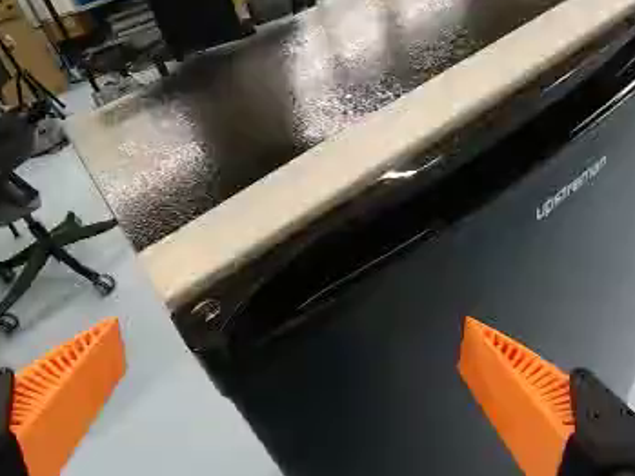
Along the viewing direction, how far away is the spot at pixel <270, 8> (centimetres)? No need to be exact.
362
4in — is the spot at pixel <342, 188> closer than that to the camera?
nope
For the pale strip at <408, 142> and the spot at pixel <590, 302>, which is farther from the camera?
spot at pixel <590, 302>
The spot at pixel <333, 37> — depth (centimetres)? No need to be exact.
44
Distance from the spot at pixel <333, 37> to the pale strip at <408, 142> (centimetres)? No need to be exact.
26
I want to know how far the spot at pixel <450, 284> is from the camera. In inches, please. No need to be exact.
9
